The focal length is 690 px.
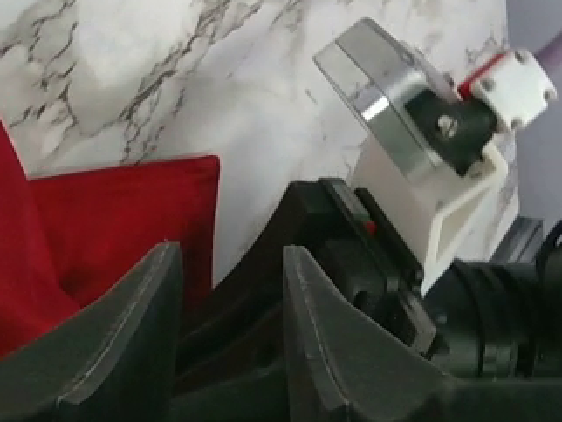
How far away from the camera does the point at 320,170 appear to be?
0.367 meters

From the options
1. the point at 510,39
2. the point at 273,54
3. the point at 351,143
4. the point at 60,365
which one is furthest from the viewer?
the point at 510,39

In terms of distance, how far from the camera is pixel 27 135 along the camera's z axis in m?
0.220

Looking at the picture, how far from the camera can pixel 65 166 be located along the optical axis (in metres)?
0.234

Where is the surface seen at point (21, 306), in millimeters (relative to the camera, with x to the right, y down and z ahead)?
(-78, 28, 203)

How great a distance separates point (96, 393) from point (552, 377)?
212 mm

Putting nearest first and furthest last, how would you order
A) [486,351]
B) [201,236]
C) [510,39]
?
1. [486,351]
2. [201,236]
3. [510,39]

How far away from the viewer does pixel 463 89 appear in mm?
193

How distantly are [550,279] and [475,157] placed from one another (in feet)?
0.222

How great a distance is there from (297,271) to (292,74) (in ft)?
0.735

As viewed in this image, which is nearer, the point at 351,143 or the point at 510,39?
the point at 351,143

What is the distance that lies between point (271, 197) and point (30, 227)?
142 mm

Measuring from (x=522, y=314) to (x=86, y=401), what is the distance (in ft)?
0.689

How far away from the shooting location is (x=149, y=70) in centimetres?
25.8

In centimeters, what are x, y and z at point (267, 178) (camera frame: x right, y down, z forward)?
(-0.7, -1.6, 33.1)

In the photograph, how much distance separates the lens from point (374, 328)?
3.84 inches

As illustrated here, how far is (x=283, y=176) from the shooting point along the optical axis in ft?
1.119

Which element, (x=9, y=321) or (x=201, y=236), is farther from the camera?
(x=201, y=236)

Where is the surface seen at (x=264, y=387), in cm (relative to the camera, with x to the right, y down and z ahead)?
(-0.6, 5.7, 22.3)

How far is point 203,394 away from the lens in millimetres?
222

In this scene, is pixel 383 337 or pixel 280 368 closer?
pixel 383 337

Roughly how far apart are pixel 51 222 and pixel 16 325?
0.041m

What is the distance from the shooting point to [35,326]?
20.7cm
